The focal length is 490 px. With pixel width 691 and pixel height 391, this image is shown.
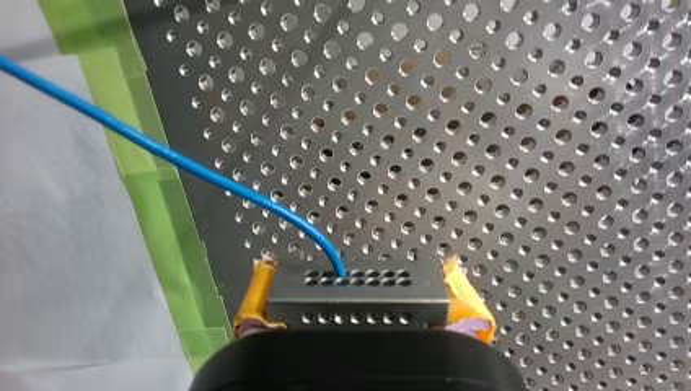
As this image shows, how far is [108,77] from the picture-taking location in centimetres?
30.7

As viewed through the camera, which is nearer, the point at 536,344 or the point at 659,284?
the point at 659,284

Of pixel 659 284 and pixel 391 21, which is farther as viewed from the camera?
pixel 659 284

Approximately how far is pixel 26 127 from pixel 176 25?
133 mm

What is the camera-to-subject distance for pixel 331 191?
32.0 cm

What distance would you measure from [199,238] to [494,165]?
205 millimetres

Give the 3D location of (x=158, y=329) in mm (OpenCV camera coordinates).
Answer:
(-147, 94, 384)

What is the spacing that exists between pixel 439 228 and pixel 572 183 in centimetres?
8.5

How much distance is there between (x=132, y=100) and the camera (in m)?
0.31

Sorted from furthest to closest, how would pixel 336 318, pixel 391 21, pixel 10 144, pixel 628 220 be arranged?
pixel 10 144
pixel 628 220
pixel 391 21
pixel 336 318

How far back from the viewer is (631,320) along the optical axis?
0.33 m

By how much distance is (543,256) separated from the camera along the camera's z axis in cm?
32.9

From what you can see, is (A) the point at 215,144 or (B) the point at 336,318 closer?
(B) the point at 336,318

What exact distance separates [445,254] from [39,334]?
34.5 centimetres

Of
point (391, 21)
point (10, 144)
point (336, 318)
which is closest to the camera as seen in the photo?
point (336, 318)

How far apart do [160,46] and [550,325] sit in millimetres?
312

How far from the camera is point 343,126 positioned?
0.30 metres

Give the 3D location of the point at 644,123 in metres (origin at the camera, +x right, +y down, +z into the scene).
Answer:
(0.171, -0.050, 0.283)

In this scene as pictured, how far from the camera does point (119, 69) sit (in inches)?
11.96

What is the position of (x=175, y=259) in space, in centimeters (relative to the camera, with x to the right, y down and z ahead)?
(-12.4, 3.6, 35.4)

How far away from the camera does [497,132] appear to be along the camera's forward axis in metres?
0.29

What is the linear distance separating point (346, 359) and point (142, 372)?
382 millimetres

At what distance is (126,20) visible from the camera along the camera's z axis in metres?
0.29
